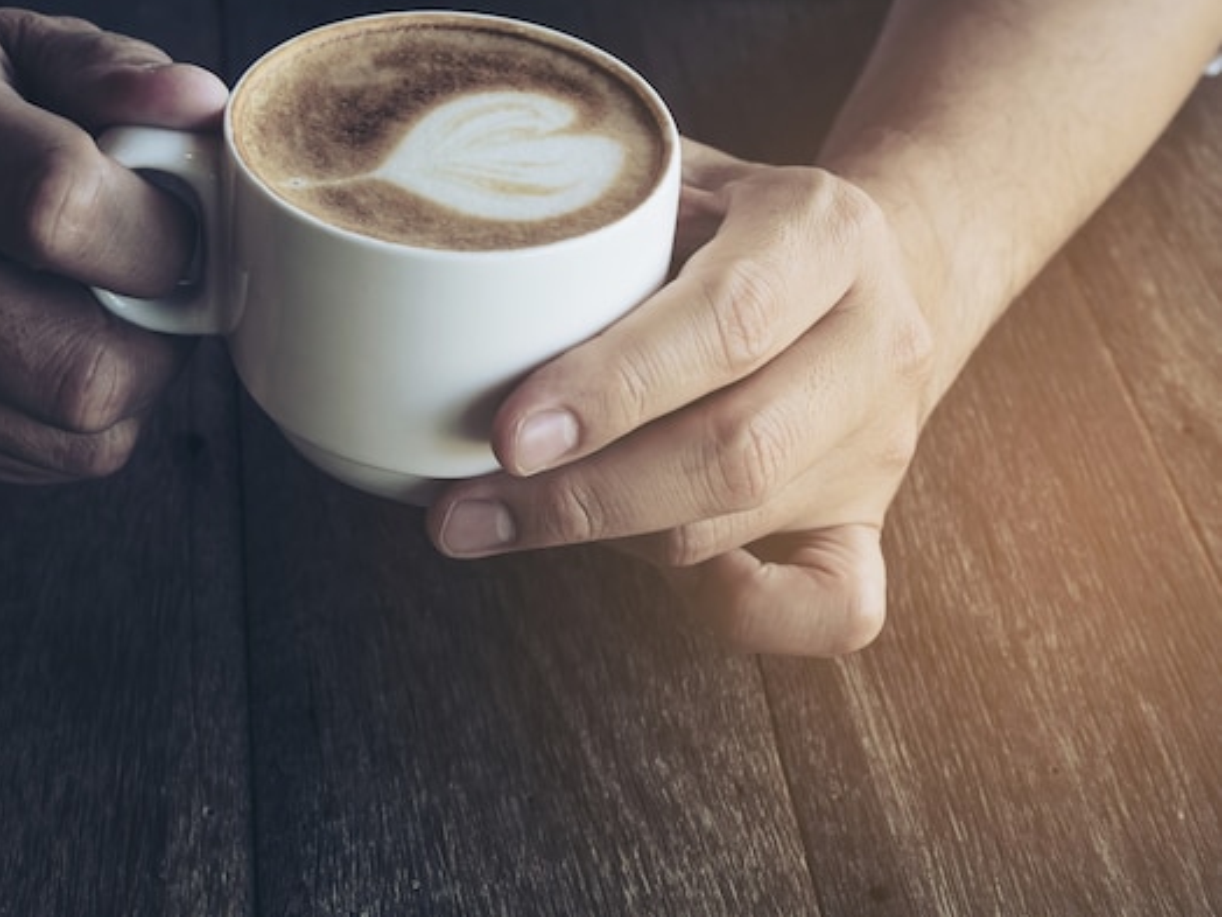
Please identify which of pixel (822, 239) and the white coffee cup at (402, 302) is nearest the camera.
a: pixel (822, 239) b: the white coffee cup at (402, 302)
b: the white coffee cup at (402, 302)
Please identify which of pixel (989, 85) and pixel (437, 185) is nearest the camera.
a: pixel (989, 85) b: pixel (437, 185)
b: pixel (437, 185)
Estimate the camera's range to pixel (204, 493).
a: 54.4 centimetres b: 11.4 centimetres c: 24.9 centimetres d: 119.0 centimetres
a: 54.4 centimetres
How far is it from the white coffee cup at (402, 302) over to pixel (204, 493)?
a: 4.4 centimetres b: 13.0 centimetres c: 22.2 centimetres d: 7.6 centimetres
b: 13.0 centimetres
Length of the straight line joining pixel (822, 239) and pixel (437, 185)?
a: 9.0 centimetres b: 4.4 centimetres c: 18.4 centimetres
a: 9.0 centimetres
